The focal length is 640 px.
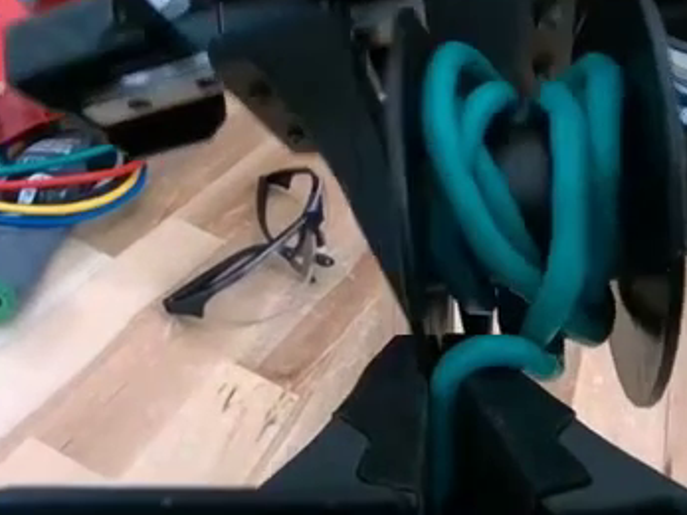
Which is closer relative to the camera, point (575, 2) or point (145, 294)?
point (575, 2)

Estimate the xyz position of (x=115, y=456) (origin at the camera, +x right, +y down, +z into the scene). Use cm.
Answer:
(-9.6, 8.4, 27.2)

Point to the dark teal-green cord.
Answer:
[567, 189]

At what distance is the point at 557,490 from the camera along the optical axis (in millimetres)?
57

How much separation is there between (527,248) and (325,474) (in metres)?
0.052

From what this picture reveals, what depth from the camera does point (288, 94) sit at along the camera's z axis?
138mm

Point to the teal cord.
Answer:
(486,353)

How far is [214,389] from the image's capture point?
0.310m

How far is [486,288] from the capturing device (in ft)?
0.337

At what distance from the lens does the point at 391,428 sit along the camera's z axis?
7.0cm

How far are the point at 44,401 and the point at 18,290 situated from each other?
59 mm

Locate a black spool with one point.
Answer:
(638,189)

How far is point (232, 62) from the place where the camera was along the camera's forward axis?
0.451 feet

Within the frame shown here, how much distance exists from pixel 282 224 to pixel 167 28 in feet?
0.869

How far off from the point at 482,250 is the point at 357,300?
0.289m

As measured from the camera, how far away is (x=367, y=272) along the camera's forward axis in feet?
1.327

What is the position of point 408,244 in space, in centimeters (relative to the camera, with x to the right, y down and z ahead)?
(1.0, -0.2, 9.6)

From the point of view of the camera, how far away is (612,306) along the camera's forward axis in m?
0.100

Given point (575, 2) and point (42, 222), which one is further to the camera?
point (42, 222)

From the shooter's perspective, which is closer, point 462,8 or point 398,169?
point 398,169
